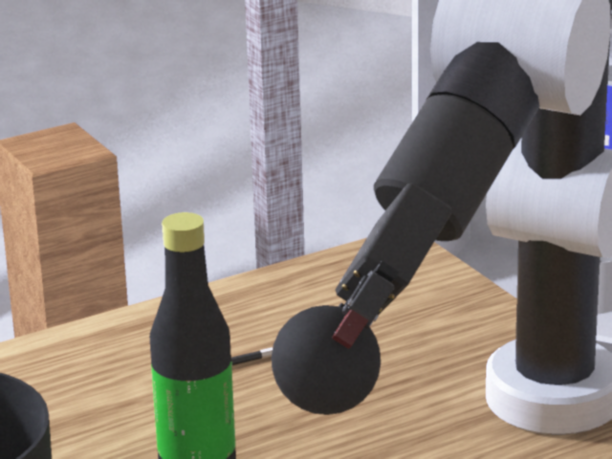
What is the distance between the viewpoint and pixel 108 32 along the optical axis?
478.6 cm

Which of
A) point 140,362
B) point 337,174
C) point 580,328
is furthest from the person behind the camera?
point 337,174

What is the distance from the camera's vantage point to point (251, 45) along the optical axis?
322.9 cm

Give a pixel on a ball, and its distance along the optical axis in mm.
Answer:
(323, 362), 1133 mm

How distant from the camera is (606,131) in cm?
277.7

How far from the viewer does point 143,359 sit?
65.73 inches

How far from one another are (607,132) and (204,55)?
1991 mm

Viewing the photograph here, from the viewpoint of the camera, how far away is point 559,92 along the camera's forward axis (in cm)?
120.8

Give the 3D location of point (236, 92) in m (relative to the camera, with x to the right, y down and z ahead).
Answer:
(-0.160, -0.316, 4.412)

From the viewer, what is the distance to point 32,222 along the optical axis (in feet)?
9.998

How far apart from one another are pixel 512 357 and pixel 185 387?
0.313 meters

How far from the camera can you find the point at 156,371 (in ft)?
4.663

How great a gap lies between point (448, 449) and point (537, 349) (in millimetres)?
108

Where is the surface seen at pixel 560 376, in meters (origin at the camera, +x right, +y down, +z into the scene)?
(0.205, 0.118, 1.541)

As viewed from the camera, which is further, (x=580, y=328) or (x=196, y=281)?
(x=580, y=328)

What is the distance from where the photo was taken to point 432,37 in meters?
1.234

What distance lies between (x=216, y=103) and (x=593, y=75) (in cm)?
313.4

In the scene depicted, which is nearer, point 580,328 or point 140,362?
point 580,328
